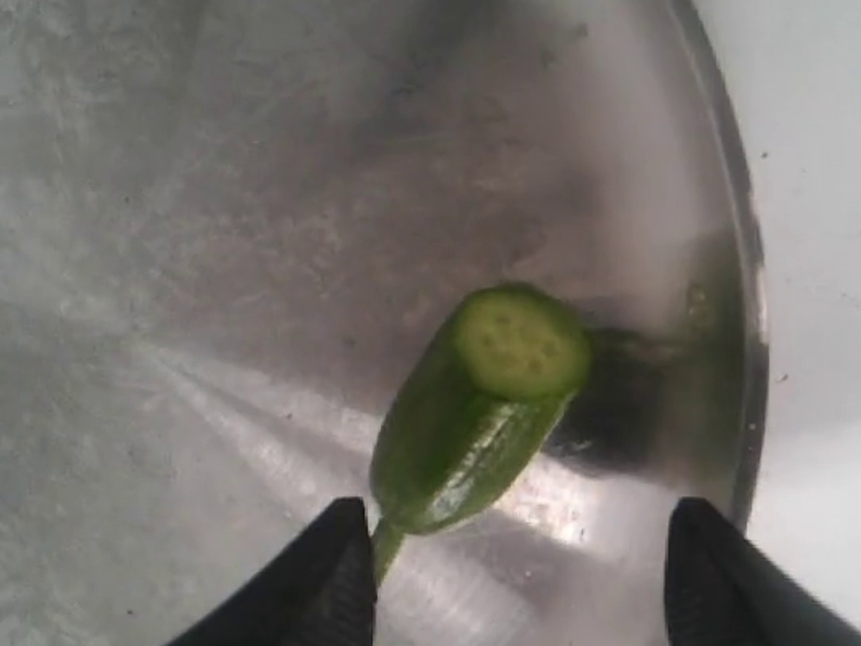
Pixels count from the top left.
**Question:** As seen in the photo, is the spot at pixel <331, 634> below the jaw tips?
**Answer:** Yes.

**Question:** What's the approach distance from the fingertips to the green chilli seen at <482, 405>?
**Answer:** 2.2 cm.

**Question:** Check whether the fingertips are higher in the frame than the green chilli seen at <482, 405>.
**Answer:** No.

